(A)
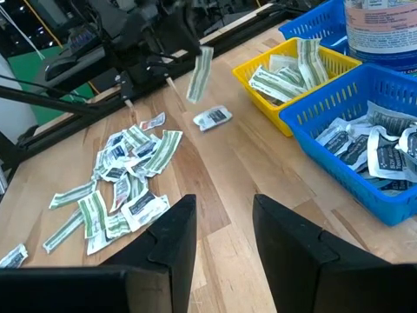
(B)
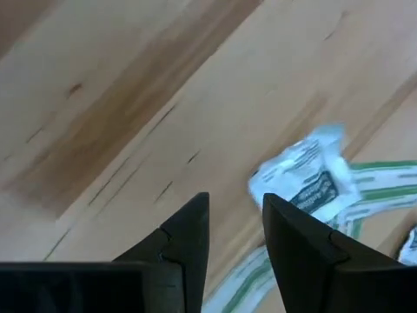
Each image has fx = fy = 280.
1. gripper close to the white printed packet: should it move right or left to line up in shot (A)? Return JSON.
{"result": "right"}
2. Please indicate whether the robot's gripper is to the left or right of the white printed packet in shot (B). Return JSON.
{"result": "left"}
